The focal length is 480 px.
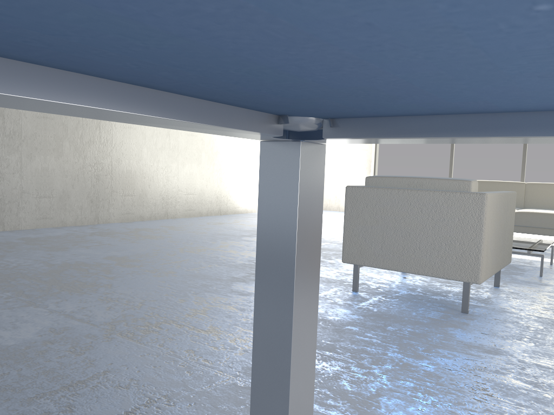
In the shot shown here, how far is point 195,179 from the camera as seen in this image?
6.45 m

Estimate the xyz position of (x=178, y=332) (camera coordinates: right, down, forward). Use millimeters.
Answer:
(-393, 498, 1907)

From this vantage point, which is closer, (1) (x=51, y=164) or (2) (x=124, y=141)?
(1) (x=51, y=164)

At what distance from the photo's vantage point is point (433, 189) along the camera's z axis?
8.09 ft

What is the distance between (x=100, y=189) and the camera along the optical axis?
5292mm

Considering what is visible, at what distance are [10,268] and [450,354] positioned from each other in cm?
256

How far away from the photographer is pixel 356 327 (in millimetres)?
2065

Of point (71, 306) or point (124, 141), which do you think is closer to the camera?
point (71, 306)

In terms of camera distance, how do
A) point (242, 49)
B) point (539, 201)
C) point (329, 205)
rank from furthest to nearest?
point (329, 205)
point (539, 201)
point (242, 49)

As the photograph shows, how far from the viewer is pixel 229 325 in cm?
202

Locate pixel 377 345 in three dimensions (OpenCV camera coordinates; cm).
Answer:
(39, 53, 185)

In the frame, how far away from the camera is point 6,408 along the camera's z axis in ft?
4.15

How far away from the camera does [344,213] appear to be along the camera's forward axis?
2.69 metres

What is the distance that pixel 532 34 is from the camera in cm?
33

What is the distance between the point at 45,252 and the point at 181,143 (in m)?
2.99

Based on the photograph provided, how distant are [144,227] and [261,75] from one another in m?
4.91

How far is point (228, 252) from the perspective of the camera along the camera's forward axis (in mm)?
3835

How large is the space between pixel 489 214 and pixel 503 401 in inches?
43.4

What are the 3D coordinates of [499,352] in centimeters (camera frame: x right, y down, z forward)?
(85, 55, 184)

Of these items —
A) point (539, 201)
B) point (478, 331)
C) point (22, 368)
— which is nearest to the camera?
point (22, 368)

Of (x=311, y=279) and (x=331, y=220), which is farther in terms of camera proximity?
(x=331, y=220)

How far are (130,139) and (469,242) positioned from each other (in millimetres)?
4285

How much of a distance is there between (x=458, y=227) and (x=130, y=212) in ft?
13.8
